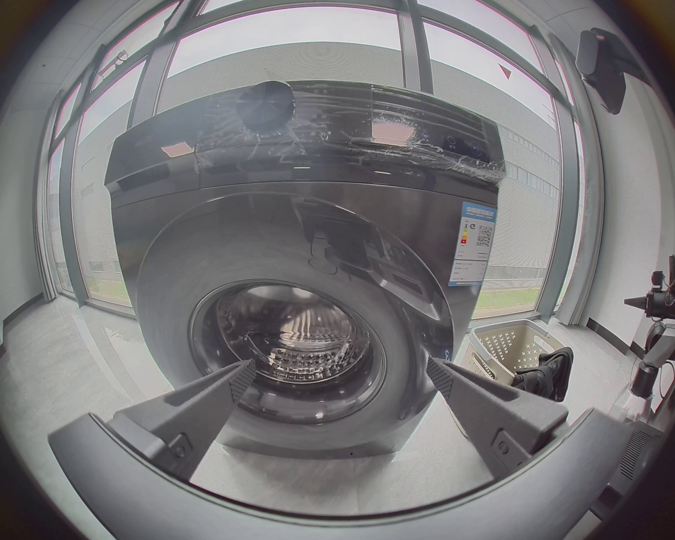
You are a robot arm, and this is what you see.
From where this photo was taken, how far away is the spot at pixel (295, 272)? roughly 7.1 inches
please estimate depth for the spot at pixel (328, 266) roughly 6.9 inches
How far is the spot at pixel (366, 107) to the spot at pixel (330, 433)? roughly 19.7 inches
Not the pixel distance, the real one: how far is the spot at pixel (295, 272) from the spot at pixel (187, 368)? roughly 10.4 inches
